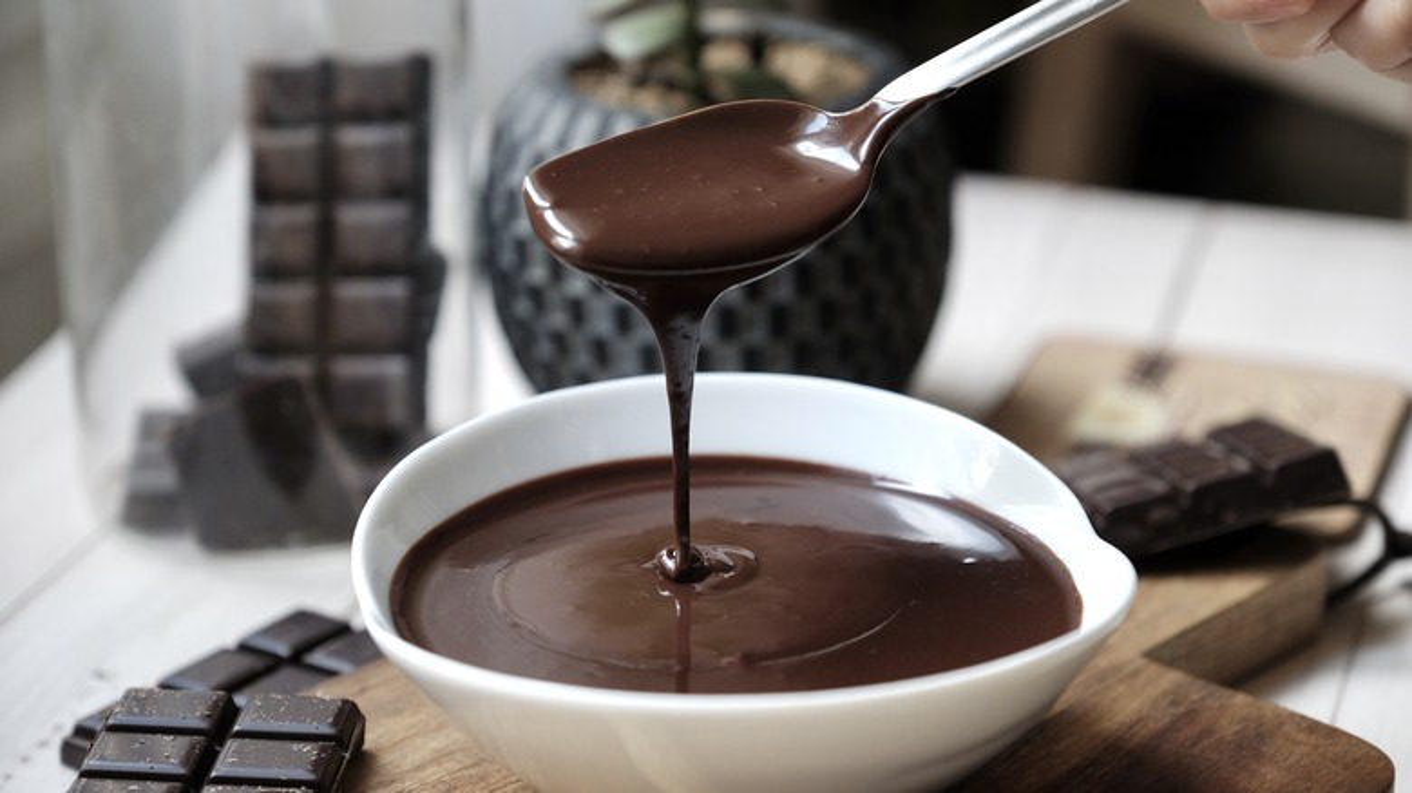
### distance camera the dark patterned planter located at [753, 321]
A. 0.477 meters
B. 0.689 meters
B

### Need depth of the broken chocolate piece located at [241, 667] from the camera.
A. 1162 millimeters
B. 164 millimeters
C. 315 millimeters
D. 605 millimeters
D

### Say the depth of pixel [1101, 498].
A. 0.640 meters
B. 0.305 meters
A

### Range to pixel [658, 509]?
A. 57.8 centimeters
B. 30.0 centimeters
A

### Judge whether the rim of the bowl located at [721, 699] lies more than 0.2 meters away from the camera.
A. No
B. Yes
B

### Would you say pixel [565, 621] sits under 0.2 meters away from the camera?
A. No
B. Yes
A

